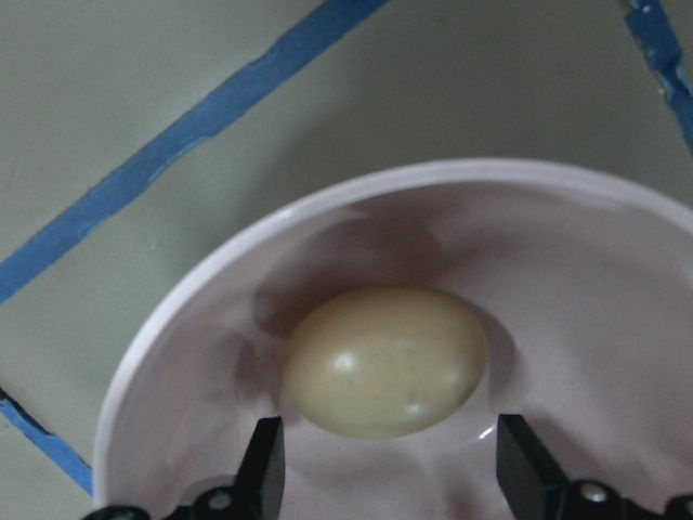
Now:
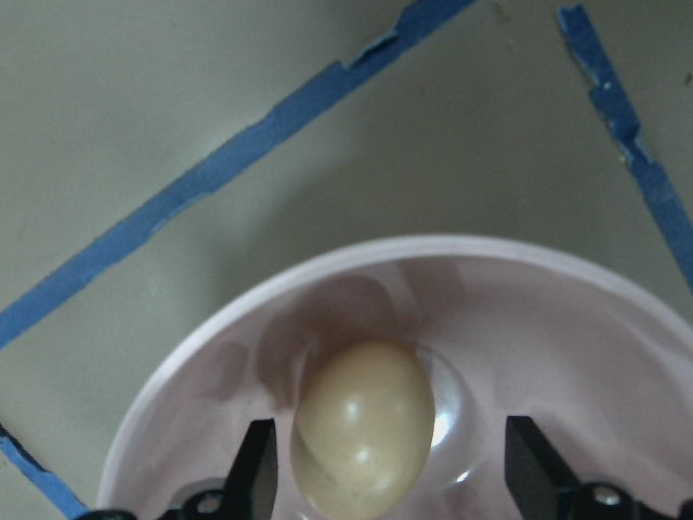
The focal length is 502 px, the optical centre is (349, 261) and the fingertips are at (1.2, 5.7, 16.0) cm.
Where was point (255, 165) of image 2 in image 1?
[257, 105]
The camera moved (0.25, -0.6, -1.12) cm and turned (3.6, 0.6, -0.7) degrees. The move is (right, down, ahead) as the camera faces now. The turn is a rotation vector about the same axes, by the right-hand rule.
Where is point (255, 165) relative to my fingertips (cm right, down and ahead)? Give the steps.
Match in image 1: (257, 105)
Lens distortion: small
Corrected for the turn = (257, 105) rotated by (-3.6, -0.6, 0.7) degrees = (255, 138)
Shift in y = 138 - 165 = -27 px
Pixels from centre = 138 - 261 = -123 px
Depth = (focal length · move down - pixels from centre · move ahead) / shift = (502 · (-0.6) - (-123) · (-1.12)) / (-27) = (-301.2 - 137.76) / (-27) = -438.96 / (-27) = 16.3 cm
Right of the camera = (x - centre x) · depth / focal length = (255 - 349) · 16.3 / 502 = -3.1 cm
Down from the camera = (y - centre y) · depth / focal length = (165 - 261) · 16.3 / 502 = -3.1 cm
Offset = (right, down, depth) - fingertips = (-3.1, -3.1, 16.3) - (1.2, 5.7, 16.0) = (-4.3, -8.8, 0.3) cm
Is that point where the fingertips would close? no
